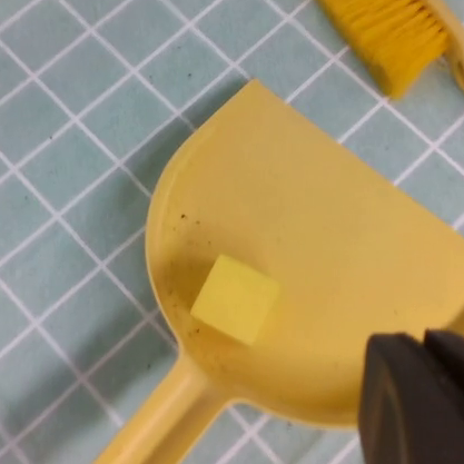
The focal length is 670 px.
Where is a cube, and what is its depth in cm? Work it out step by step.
Location: (235, 300)
Opposite edges: (204, 284), (268, 315)
Size in pixels = sqrt((268 - 204)^2 + (315 - 284)^2) = 71 px
Actual size: about 3.8 cm
Distance from the camera = focal length * actual size / size in pixels = 670 * 3.8 / 71 = 35.9 cm
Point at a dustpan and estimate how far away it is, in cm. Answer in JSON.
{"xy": [329, 219], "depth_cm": 39.3}
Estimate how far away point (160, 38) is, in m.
0.440
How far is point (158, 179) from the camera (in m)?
0.409
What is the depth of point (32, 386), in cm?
37.3
